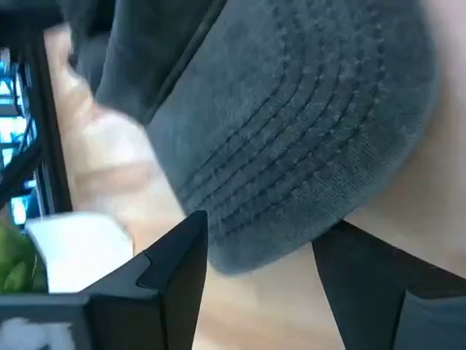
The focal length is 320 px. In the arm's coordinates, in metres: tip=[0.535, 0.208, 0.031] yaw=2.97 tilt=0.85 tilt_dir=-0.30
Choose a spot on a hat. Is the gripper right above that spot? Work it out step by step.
Hat: at (277, 88)
Spot straight below the gripper: (289, 220)
Gap right in the image ≈ -0.013 m
Gap up in the image ≈ 0.047 m
Image right, in the arm's axes = (cos(yaw), sin(yaw)) = (cos(2.97), sin(2.97)) = (-0.985, 0.171)
Image up, in the arm's axes = (-sin(yaw), cos(yaw)) = (-0.171, -0.985)
Move = gap right * image right + gap up * image up = -0.013 * (-0.985, 0.171) + 0.047 * (-0.171, -0.985) = (0.005, -0.049) m
Target = tip + move = (0.535, 0.208) + (0.005, -0.049) = (0.540, 0.159) m
Distance to move = sqrt(0.005^2 + (-0.049)^2) = 0.049 m
Lined up (within 0.02 m)? 0.049 >= 0.02, so no
